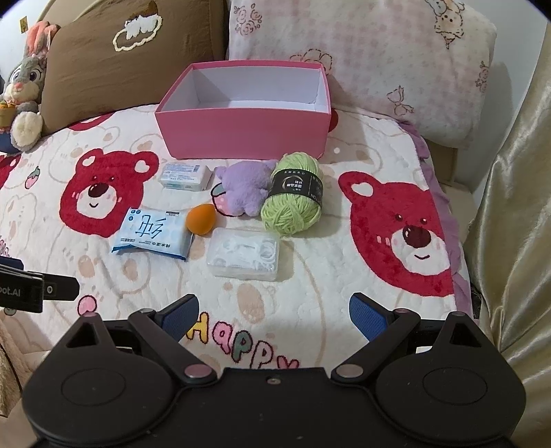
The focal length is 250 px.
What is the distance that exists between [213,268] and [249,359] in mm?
126

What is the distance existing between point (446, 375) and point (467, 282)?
377 millimetres

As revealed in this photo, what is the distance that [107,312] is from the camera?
0.966 feet

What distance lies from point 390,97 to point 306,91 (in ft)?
0.63

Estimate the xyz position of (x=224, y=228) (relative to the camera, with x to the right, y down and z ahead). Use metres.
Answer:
(-0.069, -0.014, 0.351)

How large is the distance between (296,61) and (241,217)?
37.1 cm

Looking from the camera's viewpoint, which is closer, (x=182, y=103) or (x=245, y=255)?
(x=245, y=255)

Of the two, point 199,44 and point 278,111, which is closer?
point 278,111

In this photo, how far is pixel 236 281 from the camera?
0.33m

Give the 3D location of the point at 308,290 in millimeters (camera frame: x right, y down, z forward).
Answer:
(44, 68, 329)

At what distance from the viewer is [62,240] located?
34.7 cm

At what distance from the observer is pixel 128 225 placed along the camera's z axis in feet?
1.13

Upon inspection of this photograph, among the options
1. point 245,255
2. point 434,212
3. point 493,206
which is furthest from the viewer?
point 493,206

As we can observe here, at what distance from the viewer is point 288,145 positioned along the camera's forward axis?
1.338 ft

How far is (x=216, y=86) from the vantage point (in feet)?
1.64

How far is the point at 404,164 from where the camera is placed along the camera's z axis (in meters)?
0.44

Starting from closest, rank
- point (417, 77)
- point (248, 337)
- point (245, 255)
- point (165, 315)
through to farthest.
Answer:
point (165, 315) < point (248, 337) < point (245, 255) < point (417, 77)

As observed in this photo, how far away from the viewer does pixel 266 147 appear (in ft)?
1.36

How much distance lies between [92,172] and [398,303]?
24.24 inches

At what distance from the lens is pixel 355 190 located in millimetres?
410

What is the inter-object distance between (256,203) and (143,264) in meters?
0.19

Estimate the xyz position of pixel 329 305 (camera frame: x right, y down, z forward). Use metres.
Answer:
(0.070, 0.086, 0.318)

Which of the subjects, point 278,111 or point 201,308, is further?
point 278,111
